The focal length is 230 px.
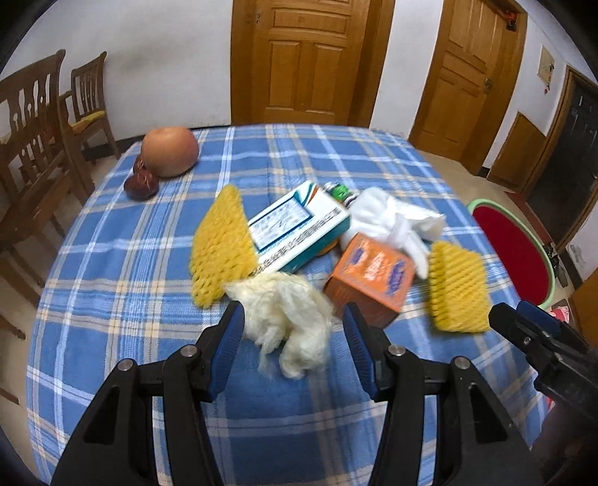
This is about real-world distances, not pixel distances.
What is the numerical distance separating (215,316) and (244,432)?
0.274ft

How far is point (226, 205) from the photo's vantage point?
16.1cm

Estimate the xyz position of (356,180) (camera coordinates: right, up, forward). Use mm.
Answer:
(76, 84, 274)

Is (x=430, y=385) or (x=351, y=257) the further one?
(x=351, y=257)

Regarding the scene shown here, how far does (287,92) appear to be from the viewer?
1440 millimetres

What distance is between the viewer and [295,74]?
1325 mm

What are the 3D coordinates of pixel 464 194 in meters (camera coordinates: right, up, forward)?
(1.318, 0.416, 1.421)

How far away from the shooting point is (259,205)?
22.8 centimetres

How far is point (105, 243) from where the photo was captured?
18.0 cm

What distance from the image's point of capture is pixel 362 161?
1.014 feet

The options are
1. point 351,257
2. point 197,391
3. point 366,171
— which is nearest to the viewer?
point 197,391

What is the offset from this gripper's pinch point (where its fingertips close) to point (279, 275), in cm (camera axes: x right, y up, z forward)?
(-1.0, 1.8, 0.8)

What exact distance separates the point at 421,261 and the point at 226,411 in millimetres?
180

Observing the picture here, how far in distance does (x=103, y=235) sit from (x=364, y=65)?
174.4 cm

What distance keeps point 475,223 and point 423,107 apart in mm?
1616

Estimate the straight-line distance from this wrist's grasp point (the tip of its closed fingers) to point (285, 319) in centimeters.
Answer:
1.0

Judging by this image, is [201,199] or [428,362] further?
[201,199]

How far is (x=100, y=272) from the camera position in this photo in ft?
0.522

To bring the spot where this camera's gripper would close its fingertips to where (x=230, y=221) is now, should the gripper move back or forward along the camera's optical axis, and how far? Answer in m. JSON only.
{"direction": "forward", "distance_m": 0.025}

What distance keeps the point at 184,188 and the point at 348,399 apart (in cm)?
26.4

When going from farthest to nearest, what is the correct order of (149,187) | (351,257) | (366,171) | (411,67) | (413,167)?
(411,67) > (413,167) > (366,171) > (149,187) > (351,257)

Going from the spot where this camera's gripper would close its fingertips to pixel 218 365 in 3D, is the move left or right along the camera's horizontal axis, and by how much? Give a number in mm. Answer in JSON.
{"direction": "left", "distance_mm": 29}

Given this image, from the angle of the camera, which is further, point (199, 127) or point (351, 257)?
point (199, 127)

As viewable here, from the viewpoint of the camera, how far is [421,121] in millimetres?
1390

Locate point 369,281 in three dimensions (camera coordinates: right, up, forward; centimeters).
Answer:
(4.2, -2.0, 12.9)

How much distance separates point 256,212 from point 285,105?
167.6 centimetres

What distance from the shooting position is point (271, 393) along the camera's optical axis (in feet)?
0.399
